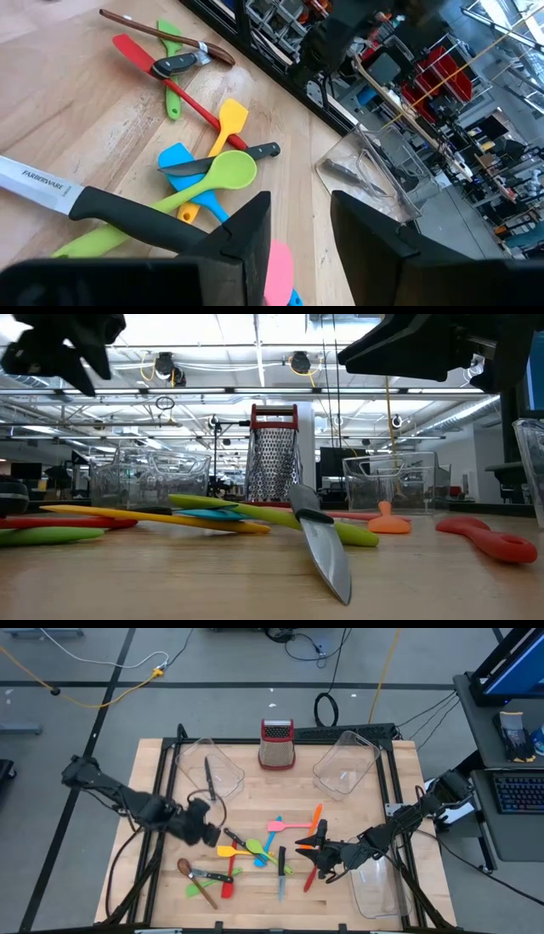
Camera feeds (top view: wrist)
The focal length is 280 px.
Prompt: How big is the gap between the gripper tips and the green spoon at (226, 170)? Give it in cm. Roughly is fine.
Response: 19

